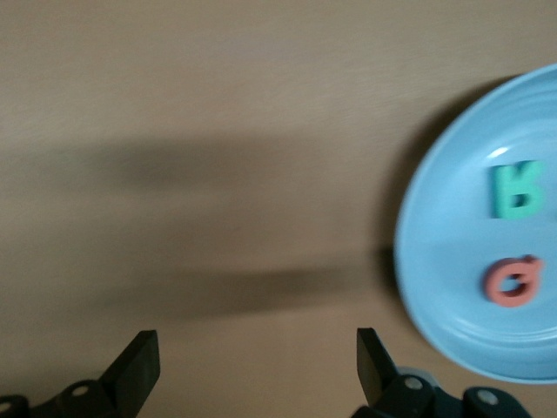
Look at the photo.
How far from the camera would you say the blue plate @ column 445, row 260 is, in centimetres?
It's roughly 21.7 centimetres from the lens.
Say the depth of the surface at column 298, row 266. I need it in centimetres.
22.4 centimetres, roughly.
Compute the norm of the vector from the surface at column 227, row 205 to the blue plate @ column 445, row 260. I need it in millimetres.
145 millimetres or so.
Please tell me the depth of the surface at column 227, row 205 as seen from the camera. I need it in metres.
Somewhere near 0.215 metres.
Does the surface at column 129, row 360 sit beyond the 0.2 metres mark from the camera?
Nope
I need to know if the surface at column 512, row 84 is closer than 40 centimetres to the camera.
Yep
